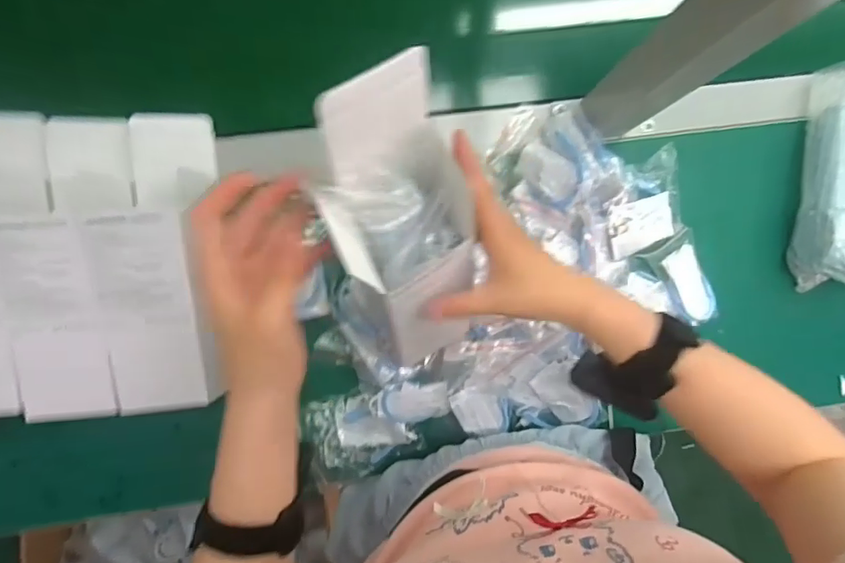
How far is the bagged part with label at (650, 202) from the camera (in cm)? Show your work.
Edge pixels: (656, 152), (656, 253)
Real size ~ 9.6 cm
Apparent size = 253 - 152 = 101 px
Focal length ~ 520 px
Depth = focal length * real size / apparent size = 520 * 9.6 / 101 = 49.4 cm
